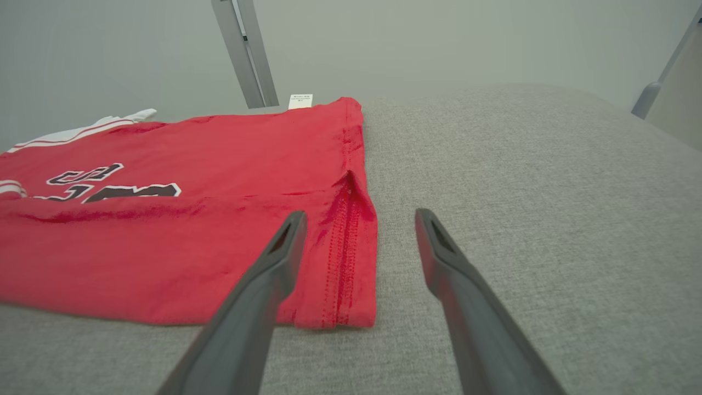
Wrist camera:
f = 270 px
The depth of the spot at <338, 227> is 16 centimeters.
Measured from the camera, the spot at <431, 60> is 60 centimeters away.
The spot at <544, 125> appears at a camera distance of 26 centimeters.
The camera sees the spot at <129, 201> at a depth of 19 centimeters.
